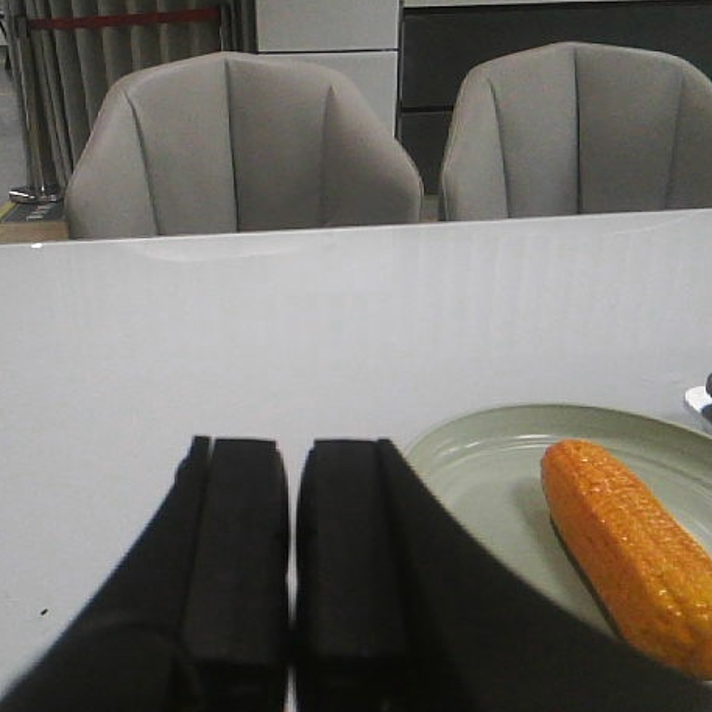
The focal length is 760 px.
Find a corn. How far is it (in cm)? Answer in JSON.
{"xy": [675, 606], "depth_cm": 28.9}
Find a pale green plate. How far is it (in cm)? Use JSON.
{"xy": [477, 461], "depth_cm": 42.1}
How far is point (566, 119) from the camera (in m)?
1.168
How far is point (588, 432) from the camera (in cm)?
43.9
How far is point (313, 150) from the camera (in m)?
1.106
